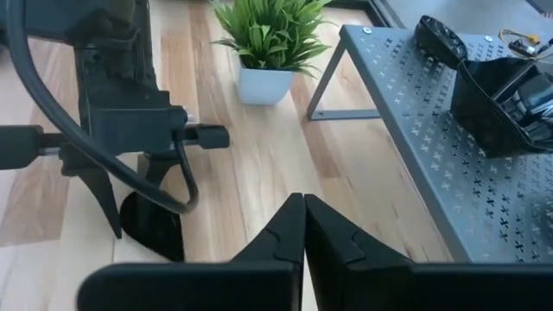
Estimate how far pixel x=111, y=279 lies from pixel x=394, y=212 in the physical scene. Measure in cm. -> About 34.8cm, straight-line.
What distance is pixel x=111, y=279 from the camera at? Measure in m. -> Roughly 0.035m from the viewpoint.
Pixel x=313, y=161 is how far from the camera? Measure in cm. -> 35.4cm or so.
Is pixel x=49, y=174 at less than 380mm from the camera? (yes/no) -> yes
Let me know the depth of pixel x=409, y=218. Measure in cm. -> About 33.7cm from the camera.
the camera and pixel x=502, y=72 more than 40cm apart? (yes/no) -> no
